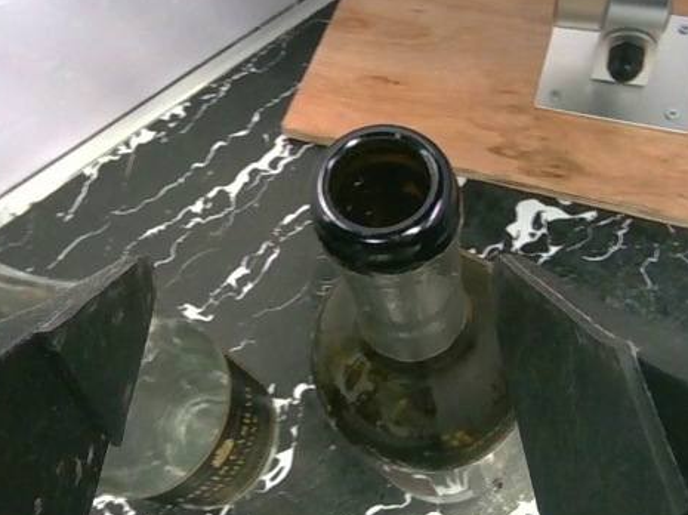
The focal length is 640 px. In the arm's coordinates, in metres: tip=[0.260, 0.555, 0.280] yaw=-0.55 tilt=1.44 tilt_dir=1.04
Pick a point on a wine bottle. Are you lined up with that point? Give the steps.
Wine bottle: at (404, 344)
Going straight down, the gripper lands at: (355, 343)
Offset right in the image ≈ 0.017 m
Offset up in the image ≈ -0.012 m
Image right, in the arm's axes = (cos(yaw), sin(yaw)) = (cos(-0.55), sin(-0.55)) = (0.853, -0.523)
Image up, in the arm's axes = (-sin(yaw), cos(yaw)) = (0.523, 0.853)
Move = offset right × image right + offset up × image up = 0.017 × (0.853, -0.523) + (-0.012) × (0.523, 0.853) = (0.008, -0.019) m
Target = tip + move = (0.260, 0.555) + (0.008, -0.019) = (0.268, 0.536) m
Distance to move = √(0.008² + (-0.019)²) = 0.021 m
Lined up (within 0.02 m)? 0.021 ≥ 0.02, so no
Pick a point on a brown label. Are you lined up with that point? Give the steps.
Brown label: at (234, 465)
Going straight down, the gripper lands at: (355, 343)
Offset right in the image ≈ -0.080 m
Offset up in the image ≈ -0.011 m
Image right, in the arm's axes = (cos(yaw), sin(yaw)) = (cos(-0.55), sin(-0.55)) = (0.853, -0.523)
Image up, in the arm's axes = (-sin(yaw), cos(yaw)) = (0.523, 0.853)
Move = offset right × image right + offset up × image up = -0.080 × (0.853, -0.523) + (-0.011) × (0.523, 0.853) = (-0.074, 0.032) m
Target = tip + move = (0.260, 0.555) + (-0.074, 0.032) = (0.186, 0.587) m
Distance to move = √((-0.074)² + 0.032²) = 0.081 m
Lined up (within 0.02 m)? 0.081 ≥ 0.02, so no
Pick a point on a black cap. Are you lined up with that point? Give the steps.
Black cap: at (382, 233)
Going straight down, the gripper lands at: (355, 343)
Offset right in the image ≈ 0.017 m
Offset up in the image ≈ -0.011 m (measured parallel to the ground, though from here the point appears above the landing spot)
Image right, in the arm's axes = (cos(yaw), sin(yaw)) = (cos(-0.55), sin(-0.55)) = (0.853, -0.523)
Image up, in the arm's axes = (-sin(yaw), cos(yaw)) = (0.523, 0.853)
Move = offset right × image right + offset up × image up = 0.017 × (0.853, -0.523) + (-0.011) × (0.523, 0.853) = (0.009, -0.018) m
Target = tip + move = (0.260, 0.555) + (0.009, -0.018) = (0.269, 0.537) m
Distance to move = √(0.009² + (-0.018)²) = 0.02012 m
Lined up (within 0.02 m)? 0.02012 ≥ 0.02, so no
